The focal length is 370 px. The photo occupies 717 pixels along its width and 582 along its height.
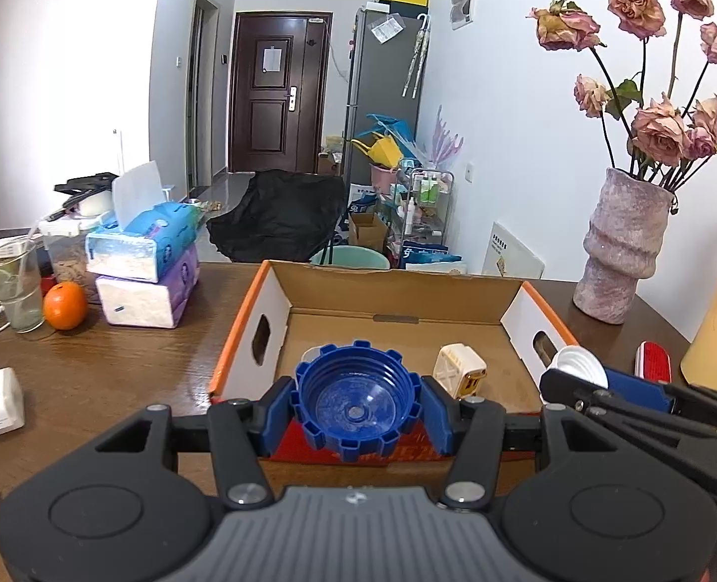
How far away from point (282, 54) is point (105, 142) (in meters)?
2.593

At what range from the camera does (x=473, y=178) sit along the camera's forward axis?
1.715m

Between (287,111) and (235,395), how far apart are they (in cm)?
453.1

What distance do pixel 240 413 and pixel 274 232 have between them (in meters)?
1.595

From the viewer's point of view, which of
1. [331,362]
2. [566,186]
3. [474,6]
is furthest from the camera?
[474,6]

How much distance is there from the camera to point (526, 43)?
3.699 feet

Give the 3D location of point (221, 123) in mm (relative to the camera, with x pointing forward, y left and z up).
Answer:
(3840, 1599, 1963)

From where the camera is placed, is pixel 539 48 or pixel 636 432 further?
pixel 539 48

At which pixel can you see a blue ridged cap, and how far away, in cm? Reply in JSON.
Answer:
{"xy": [355, 412], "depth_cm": 14.5}

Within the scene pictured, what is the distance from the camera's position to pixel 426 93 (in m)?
2.469

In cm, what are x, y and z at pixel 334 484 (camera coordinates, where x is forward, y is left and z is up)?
(25.8, 1.9, -14.8)

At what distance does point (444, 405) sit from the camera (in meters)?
0.111

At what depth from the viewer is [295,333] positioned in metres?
0.421

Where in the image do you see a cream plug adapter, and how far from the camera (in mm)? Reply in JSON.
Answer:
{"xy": [460, 372], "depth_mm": 329}

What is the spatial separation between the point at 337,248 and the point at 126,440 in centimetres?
198.7

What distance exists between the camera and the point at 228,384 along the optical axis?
25.6 cm

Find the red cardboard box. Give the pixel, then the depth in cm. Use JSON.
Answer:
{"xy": [390, 305], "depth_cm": 46.0}

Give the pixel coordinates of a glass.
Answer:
(14, 285)

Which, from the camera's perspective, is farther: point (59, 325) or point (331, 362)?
point (59, 325)

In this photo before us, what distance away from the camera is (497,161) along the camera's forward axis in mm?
1479

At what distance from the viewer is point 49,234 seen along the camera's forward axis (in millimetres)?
356
